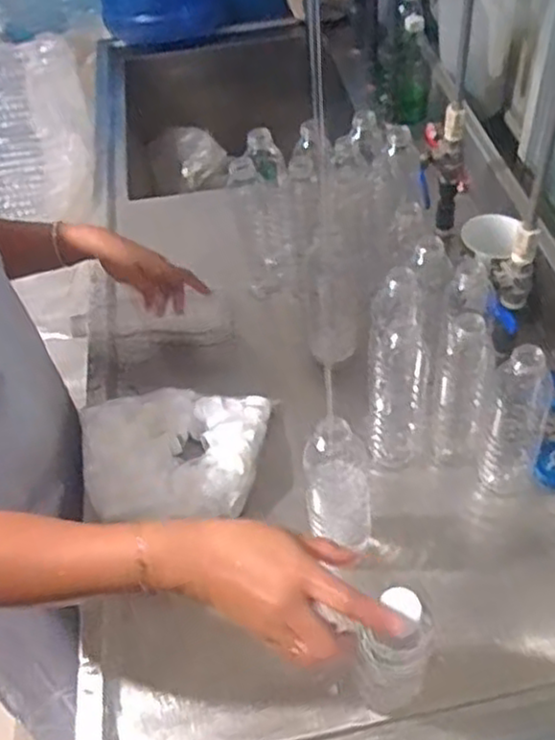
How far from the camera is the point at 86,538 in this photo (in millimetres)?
558

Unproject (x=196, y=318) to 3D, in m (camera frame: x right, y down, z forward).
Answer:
(-0.104, -0.068, 0.969)

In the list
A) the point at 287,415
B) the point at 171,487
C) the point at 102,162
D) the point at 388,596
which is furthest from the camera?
the point at 102,162

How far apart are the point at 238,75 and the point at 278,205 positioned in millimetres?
613

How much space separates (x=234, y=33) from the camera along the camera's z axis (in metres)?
1.463

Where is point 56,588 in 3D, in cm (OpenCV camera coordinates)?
(-16.6, 16.5, 55.6)

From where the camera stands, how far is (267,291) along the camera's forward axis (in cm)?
106.2

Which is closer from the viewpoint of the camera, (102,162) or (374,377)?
(374,377)

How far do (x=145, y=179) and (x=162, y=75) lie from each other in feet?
0.702

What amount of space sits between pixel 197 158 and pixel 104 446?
0.783 metres

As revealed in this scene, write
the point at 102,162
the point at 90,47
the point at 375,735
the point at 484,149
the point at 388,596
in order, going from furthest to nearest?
1. the point at 90,47
2. the point at 102,162
3. the point at 484,149
4. the point at 375,735
5. the point at 388,596

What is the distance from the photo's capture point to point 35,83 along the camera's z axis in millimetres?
1356

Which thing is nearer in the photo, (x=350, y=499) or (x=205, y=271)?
(x=350, y=499)

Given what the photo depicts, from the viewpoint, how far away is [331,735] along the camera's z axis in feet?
2.145

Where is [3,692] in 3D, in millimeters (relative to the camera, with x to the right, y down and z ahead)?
(-411, 486, 1117)

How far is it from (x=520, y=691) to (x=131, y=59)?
1.310 metres

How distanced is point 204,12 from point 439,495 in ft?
3.564

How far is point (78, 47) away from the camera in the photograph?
1.514 m

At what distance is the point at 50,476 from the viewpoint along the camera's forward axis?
0.856m

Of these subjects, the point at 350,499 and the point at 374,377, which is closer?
the point at 350,499

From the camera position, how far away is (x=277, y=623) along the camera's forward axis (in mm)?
504

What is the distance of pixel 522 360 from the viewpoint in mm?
670

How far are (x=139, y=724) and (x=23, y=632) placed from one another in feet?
1.184
